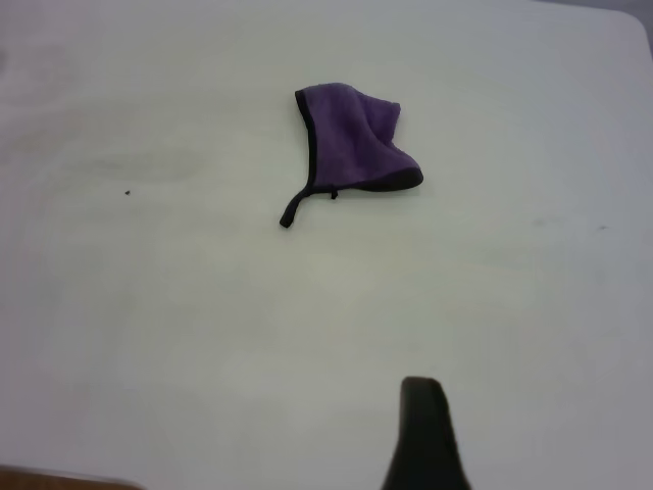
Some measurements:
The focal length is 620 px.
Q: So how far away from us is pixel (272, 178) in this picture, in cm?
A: roughly 57.8 centimetres
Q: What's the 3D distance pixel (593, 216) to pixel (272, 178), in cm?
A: roughly 29.4 centimetres
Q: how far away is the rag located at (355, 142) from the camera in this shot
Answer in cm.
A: roughly 58.7 centimetres
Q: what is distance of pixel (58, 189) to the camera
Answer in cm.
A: roughly 56.4 centimetres
